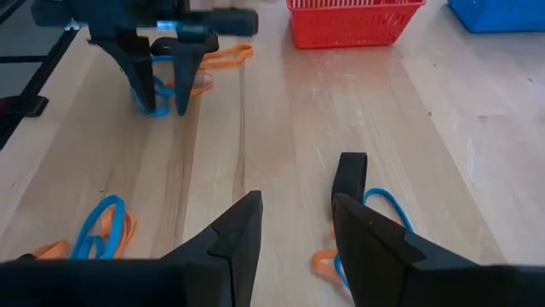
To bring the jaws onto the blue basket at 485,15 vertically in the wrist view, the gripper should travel 9.8 cm up.
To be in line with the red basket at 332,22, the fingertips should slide 5.5 cm right.
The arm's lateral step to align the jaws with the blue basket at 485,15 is 25.2 cm right.
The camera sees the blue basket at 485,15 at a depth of 34.2 cm.
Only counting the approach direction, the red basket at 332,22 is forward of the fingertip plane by 25.1 cm.
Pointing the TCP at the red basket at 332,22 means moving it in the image up.
